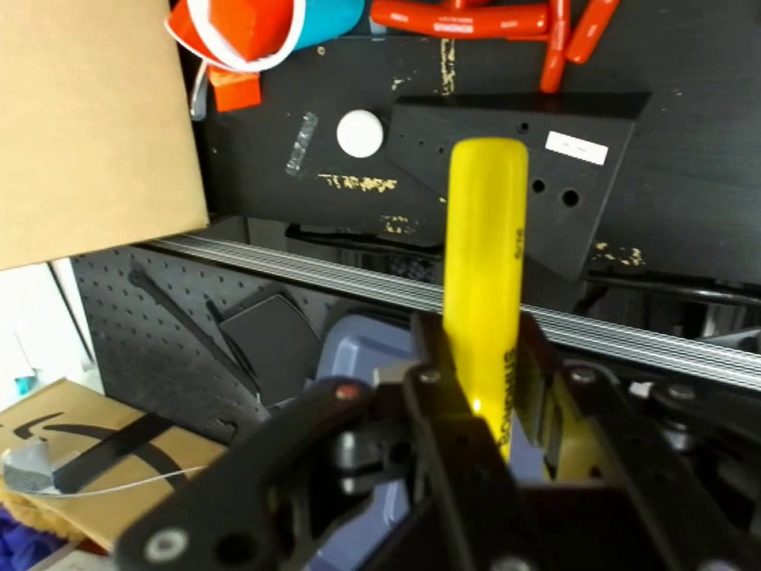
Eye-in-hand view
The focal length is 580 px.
1. For a time-of-flight sensor at the lens, would the white ball or the yellow handle return its echo later? Answer the yellow handle or the white ball.
the white ball
2. Which way would a fan aimed from the white ball at the yellow handle push the air, left or right as seen by the camera?
right
3. Taking x as the pixel column, increasing rightward, which object would argmin over x return: the yellow handle or the white ball?
the white ball
4. A shout from the camera bounces off each object. Which of the white ball or the yellow handle sends its echo back quicker?
the yellow handle
